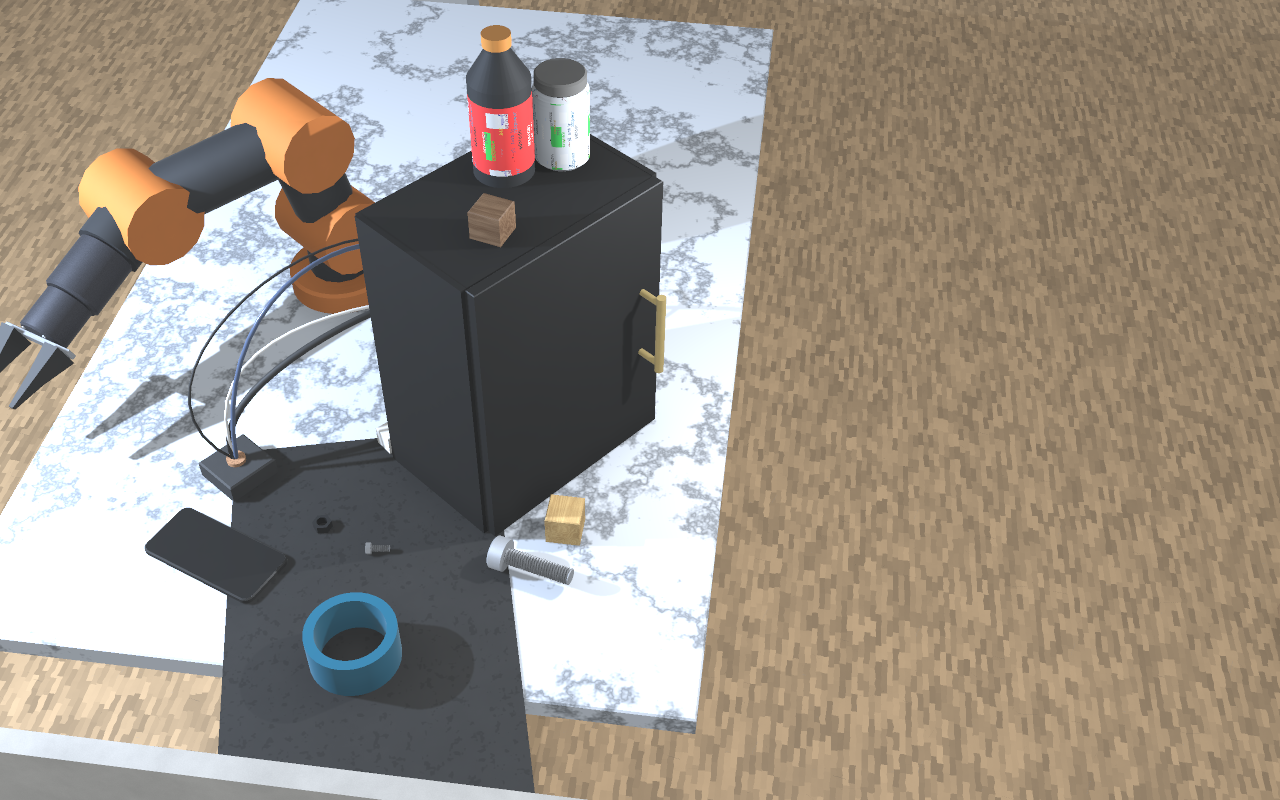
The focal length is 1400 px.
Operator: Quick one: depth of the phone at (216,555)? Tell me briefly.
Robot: 1.59 m from the camera.
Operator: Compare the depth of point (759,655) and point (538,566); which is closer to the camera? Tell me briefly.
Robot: That's point (538,566).
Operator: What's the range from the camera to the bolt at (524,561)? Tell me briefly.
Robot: It's roughly 1.57 m from the lens.
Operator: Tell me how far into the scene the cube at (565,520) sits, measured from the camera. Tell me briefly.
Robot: Maybe 1.59 m.
